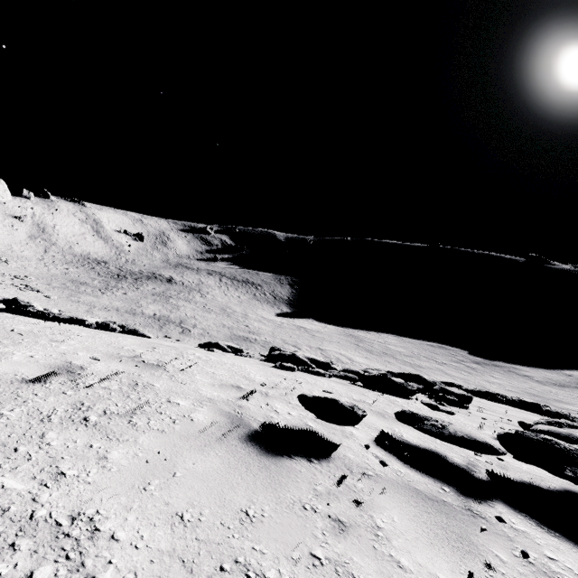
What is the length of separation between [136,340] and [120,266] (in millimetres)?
74916

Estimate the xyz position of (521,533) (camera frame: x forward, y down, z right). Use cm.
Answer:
(225, 190, 181)

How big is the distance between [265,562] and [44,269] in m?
66.9

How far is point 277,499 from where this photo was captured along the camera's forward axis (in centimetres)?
194

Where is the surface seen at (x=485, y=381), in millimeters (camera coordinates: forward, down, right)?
(34125, 10931, 23194)

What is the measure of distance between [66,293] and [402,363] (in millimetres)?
45297

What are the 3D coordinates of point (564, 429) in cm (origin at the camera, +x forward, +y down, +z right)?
(505, 245, 481)

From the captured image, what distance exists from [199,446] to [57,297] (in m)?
43.9

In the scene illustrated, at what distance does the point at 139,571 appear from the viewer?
1.27 m

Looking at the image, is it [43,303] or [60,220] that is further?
[60,220]

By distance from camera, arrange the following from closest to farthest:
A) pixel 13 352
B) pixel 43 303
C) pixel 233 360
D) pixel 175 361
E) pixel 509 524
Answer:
pixel 509 524 → pixel 13 352 → pixel 175 361 → pixel 233 360 → pixel 43 303

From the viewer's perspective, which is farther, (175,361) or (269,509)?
(175,361)

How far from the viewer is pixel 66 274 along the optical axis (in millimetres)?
52906

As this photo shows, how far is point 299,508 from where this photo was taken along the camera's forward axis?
74.9 inches

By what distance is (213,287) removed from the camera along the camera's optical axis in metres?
67.4

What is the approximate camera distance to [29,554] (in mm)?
1239

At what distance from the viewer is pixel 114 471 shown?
73.5 inches

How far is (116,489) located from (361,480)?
1837mm

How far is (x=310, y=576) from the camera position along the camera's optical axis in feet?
4.66

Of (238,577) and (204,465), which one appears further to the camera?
(204,465)

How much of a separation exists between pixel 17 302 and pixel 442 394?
1273 centimetres

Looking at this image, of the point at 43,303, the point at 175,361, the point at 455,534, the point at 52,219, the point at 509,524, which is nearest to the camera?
the point at 455,534

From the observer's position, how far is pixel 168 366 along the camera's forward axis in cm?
453
